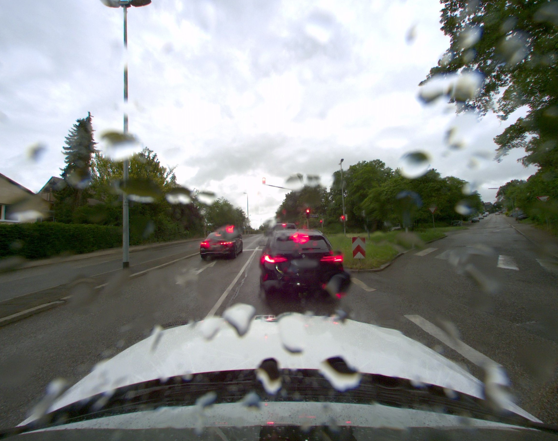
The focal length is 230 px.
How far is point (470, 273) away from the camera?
7.13 meters

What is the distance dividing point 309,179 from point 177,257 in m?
54.0

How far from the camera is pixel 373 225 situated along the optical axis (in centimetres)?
5077

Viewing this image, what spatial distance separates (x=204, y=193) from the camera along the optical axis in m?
73.3

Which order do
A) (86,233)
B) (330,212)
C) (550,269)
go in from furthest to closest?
(330,212) → (86,233) → (550,269)

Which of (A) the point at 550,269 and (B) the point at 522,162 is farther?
(B) the point at 522,162

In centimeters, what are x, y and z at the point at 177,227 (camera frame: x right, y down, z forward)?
(-1620, 118, 3659)

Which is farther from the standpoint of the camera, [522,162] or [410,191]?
[522,162]

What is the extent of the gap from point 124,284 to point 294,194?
64.1m

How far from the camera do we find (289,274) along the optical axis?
15.9ft

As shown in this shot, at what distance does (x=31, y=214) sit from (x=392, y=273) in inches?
1162

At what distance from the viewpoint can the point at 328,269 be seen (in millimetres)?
4975

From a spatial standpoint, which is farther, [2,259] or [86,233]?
[86,233]

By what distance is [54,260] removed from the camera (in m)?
13.8

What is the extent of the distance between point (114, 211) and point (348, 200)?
37.9 m

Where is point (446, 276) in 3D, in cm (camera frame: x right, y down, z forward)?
(474, 158, 678)

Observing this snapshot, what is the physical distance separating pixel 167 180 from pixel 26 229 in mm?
18981

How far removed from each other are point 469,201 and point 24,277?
7609 centimetres

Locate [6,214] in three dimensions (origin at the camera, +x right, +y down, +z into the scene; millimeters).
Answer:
(-23361, -508, 19190)

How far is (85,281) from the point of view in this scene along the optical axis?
22.3 feet

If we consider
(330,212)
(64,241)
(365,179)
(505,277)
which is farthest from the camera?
(330,212)

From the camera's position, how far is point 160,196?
27.5 m

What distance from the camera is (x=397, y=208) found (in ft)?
61.9
